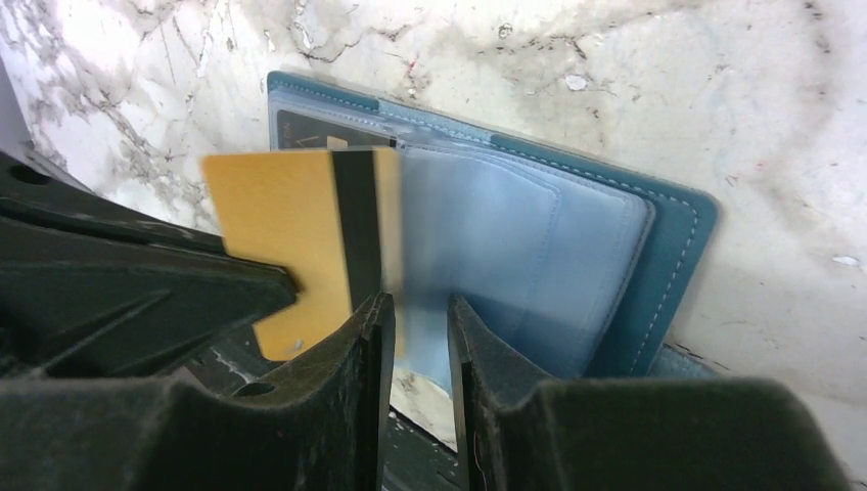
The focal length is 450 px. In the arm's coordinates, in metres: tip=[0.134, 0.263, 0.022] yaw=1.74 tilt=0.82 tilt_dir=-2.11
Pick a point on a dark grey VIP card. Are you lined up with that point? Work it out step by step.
Dark grey VIP card: at (305, 132)
Where the gripper would land if lowered straight down: (430, 298)
Offset right in the image ≈ -0.056 m
Offset up in the image ≈ 0.052 m
Image right, in the arm's axes = (cos(yaw), sin(yaw)) = (cos(1.74), sin(1.74)) = (-0.168, 0.986)
Image up, in the arm's axes = (-sin(yaw), cos(yaw)) = (-0.986, -0.168)
Move = offset right * image right + offset up * image up = -0.056 * (-0.168, 0.986) + 0.052 * (-0.986, -0.168) = (-0.042, -0.064) m
New position = tip + move = (0.134, 0.263) + (-0.042, -0.064) = (0.092, 0.199) m
Length of the move = sqrt((-0.042)^2 + (-0.064)^2) = 0.077 m
Lined up (within 0.02 m)? 0.077 >= 0.02, so no
